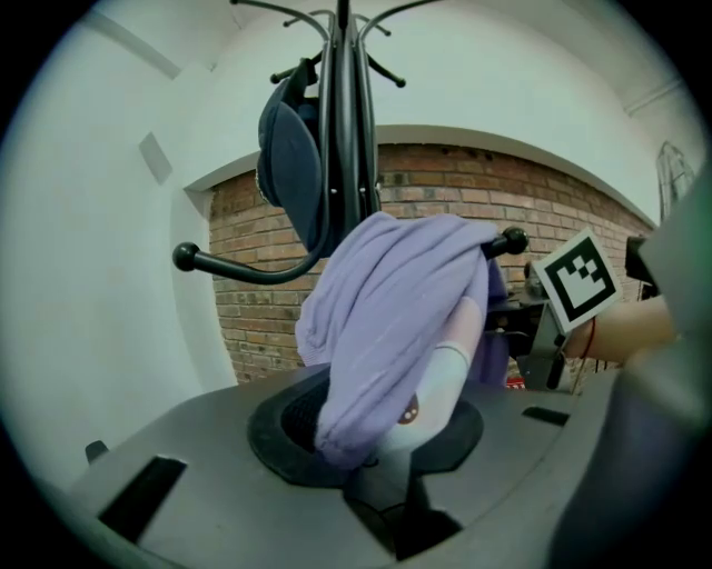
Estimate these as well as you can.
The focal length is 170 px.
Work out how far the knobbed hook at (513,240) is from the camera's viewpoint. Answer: Its depth is about 10.2 centimetres.
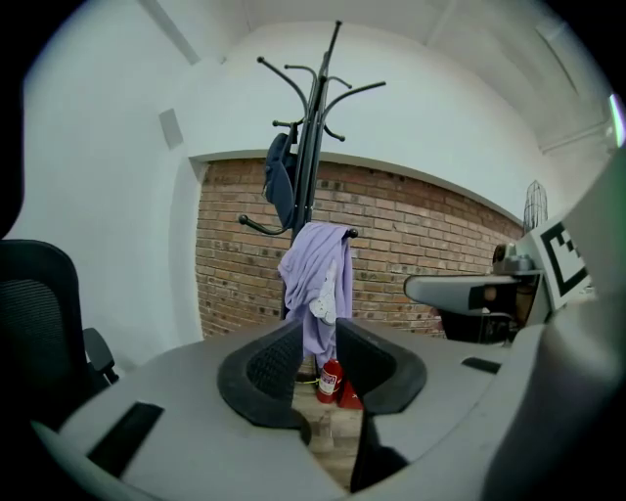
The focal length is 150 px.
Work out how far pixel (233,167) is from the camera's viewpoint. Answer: Its depth is about 76.3 centimetres.
